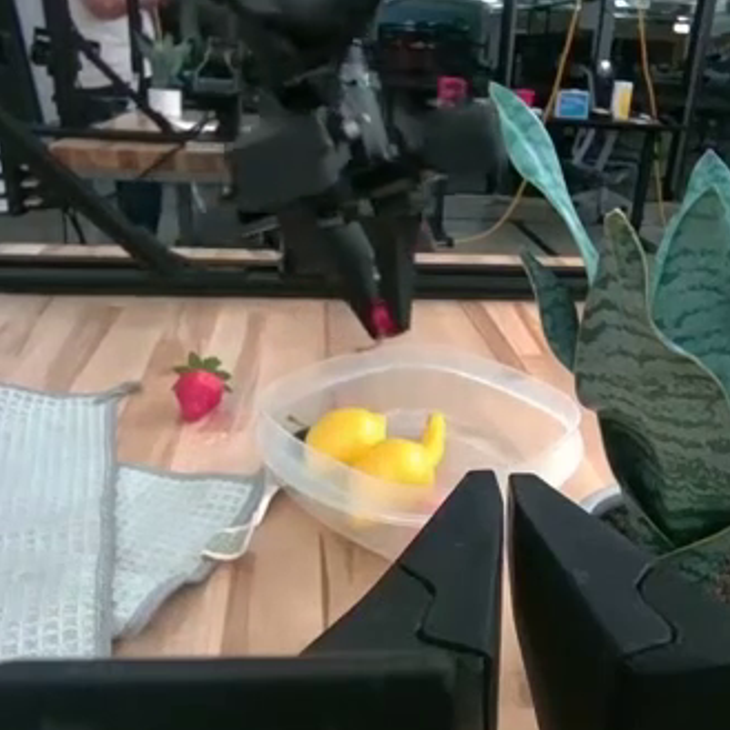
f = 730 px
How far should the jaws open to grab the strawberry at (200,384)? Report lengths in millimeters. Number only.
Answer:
36
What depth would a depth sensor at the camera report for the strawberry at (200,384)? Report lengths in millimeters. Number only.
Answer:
486
